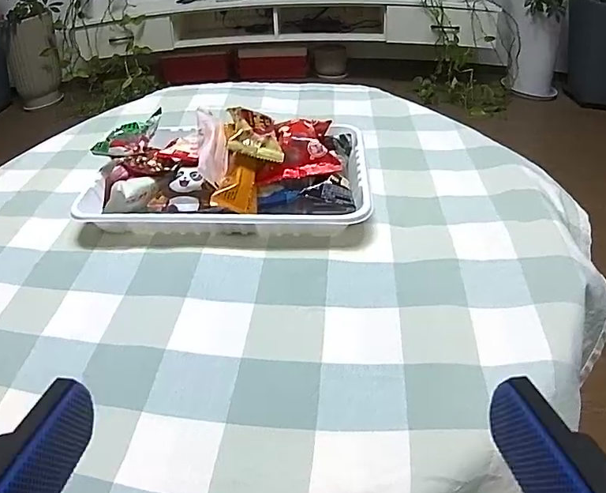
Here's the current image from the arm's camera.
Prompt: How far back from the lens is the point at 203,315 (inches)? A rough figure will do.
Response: 14 in from the camera.

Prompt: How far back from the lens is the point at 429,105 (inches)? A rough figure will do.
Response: 77 in from the camera.

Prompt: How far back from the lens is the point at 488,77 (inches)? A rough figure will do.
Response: 83 in from the camera.

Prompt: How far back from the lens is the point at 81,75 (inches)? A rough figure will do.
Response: 85 in from the camera.

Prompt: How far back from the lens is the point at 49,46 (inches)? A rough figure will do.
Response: 81 in from the camera.

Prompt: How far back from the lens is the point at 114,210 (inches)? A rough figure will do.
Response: 17 in from the camera.

